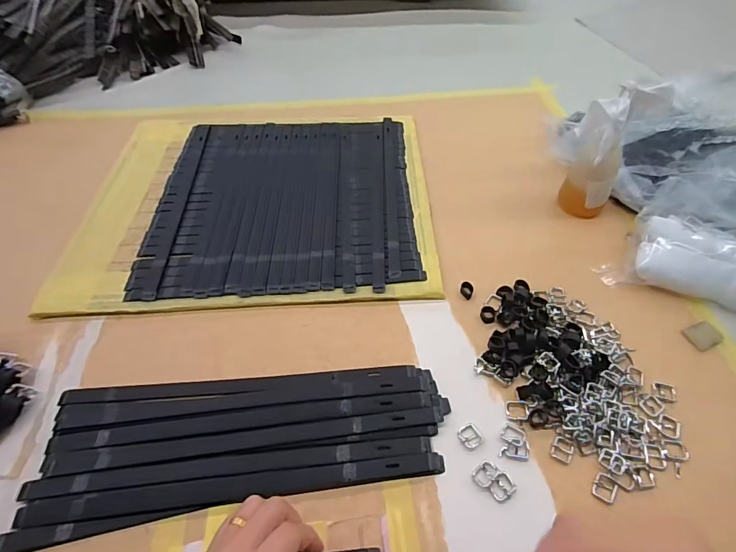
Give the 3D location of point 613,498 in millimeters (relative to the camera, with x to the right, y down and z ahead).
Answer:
(216, 195, 349)

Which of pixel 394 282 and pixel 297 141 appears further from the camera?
pixel 297 141

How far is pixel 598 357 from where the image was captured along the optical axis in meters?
0.424

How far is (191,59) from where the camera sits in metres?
0.887

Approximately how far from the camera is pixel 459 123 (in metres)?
0.727

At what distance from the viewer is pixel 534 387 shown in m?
0.411

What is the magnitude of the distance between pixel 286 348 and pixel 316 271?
4.06 inches

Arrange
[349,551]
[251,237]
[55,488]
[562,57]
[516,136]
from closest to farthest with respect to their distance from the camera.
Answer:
[349,551] → [55,488] → [251,237] → [516,136] → [562,57]

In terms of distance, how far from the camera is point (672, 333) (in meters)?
0.456

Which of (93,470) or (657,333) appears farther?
(657,333)

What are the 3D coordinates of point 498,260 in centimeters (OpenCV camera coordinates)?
(17.7, -2.2, 54.1)

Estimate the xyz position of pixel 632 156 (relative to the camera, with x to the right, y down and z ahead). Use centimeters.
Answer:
(43.1, -19.4, 63.0)

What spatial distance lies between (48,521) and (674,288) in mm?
663

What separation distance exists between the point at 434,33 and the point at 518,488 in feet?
3.497

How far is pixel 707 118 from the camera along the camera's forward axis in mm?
471

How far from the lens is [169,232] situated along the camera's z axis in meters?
0.573

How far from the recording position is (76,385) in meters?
0.454

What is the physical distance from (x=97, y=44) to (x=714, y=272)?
114.6 centimetres

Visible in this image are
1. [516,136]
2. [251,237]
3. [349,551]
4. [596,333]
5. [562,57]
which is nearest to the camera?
[349,551]

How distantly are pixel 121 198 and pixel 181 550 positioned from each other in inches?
18.47

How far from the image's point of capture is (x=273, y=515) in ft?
1.049

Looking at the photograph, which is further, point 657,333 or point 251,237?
point 251,237

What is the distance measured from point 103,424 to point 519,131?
703 millimetres
